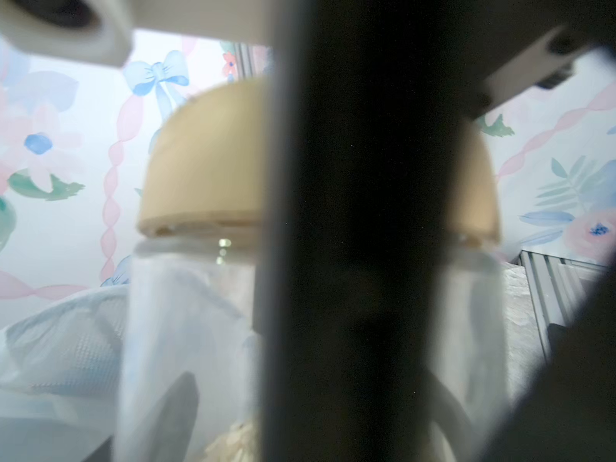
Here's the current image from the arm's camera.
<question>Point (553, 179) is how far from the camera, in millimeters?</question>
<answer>It's roughly 521 mm from the lens.</answer>
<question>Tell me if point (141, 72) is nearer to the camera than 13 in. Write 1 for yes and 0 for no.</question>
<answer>0</answer>
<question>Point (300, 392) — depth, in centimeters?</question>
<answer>Point (300, 392) sits about 10.1 cm away.</answer>
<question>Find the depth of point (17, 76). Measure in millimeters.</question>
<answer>It's roughly 348 mm from the lens.</answer>
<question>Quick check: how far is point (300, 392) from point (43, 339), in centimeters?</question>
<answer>approx 21.8 cm</answer>
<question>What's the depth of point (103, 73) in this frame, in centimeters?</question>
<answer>The camera is 43.1 cm from point (103, 73).</answer>
